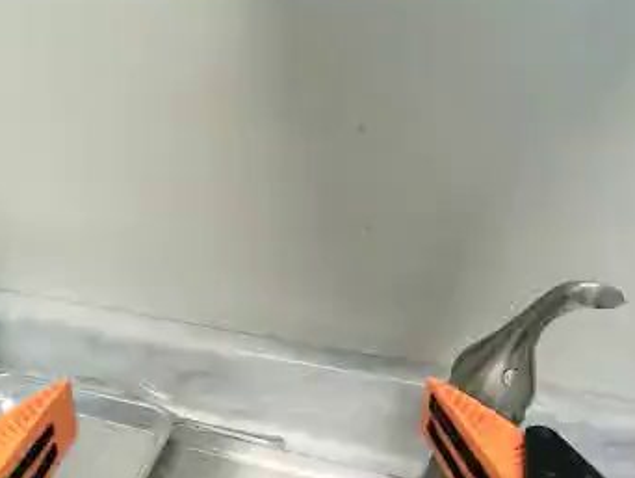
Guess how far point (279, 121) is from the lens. 0.347m
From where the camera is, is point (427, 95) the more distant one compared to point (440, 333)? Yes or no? No
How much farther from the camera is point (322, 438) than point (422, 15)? 0.125m
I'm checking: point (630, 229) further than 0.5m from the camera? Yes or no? No
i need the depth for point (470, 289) 0.386m
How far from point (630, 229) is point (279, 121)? 0.262m
